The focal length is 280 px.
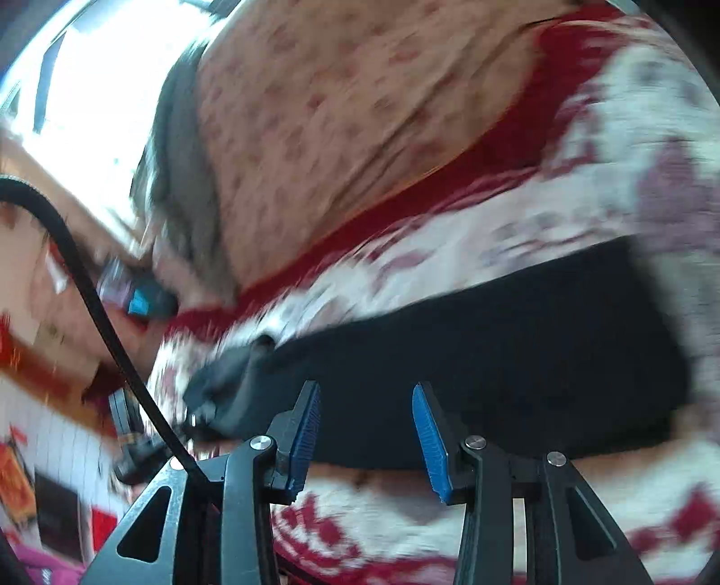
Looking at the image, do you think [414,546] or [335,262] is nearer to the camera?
[414,546]

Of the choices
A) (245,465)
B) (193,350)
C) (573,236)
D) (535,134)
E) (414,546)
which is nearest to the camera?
(245,465)

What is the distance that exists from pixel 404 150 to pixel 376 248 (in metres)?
0.16

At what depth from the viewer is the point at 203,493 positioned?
0.200ft

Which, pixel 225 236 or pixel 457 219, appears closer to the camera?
pixel 457 219

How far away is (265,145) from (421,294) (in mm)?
452

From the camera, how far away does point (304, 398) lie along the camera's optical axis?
10.6 centimetres

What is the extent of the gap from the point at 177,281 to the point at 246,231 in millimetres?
551

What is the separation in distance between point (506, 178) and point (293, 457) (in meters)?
0.31

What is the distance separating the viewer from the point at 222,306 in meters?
0.75

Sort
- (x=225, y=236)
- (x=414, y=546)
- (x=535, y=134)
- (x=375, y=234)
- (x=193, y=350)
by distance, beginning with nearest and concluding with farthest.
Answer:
(x=414, y=546) → (x=535, y=134) → (x=375, y=234) → (x=225, y=236) → (x=193, y=350)

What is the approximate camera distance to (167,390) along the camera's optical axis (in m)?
0.67

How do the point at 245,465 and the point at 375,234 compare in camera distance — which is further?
the point at 375,234

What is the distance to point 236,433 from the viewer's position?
29.3 cm

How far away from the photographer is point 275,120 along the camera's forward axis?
0.40 meters

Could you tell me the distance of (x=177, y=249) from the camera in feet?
2.16

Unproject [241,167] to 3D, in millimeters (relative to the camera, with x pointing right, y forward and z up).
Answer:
(-257, 490, 327)

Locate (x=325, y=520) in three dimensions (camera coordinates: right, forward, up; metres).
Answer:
(-0.029, 0.179, -0.159)

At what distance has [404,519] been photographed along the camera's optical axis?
0.14m

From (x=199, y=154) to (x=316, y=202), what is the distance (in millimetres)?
352

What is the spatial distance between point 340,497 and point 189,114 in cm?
75.2

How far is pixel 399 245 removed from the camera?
301mm

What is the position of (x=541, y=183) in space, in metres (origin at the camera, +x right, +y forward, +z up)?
(0.171, 0.202, 0.131)
